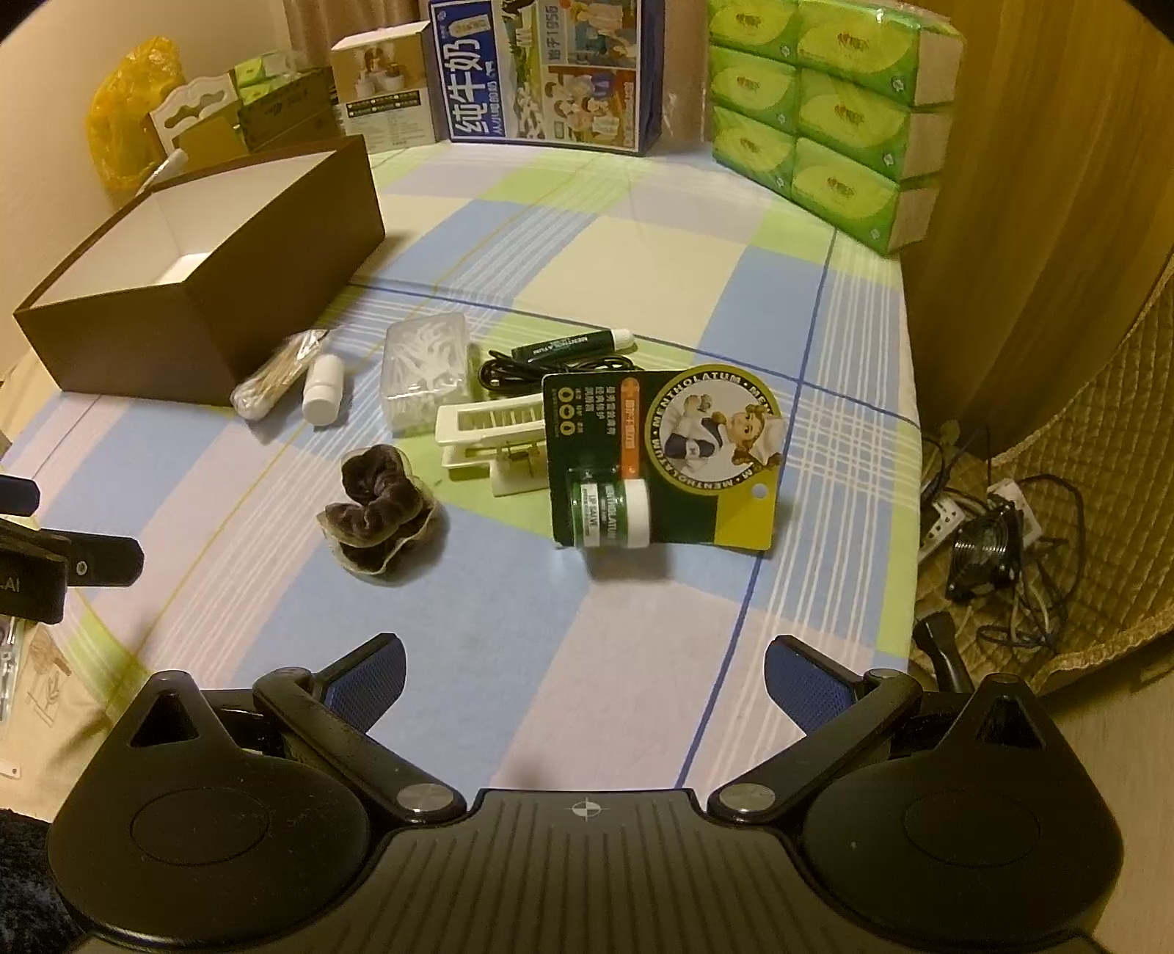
Q1. Is the pixel column number of the brown box seen at (177,299) higher than that of the image's centre column?
A1. No

Q2. If this photo were printed on thin paper and viewed from the front, which side would the brown box seen at (177,299) be on, right or left?
A2. Left

